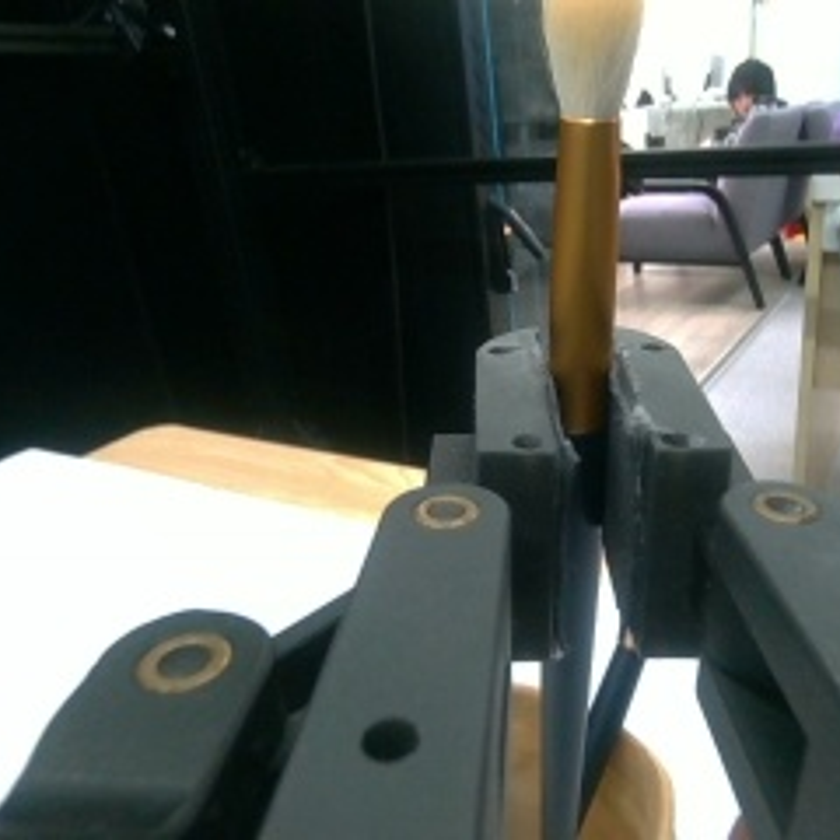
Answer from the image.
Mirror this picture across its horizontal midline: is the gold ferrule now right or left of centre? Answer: Right
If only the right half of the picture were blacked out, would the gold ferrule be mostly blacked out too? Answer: Yes
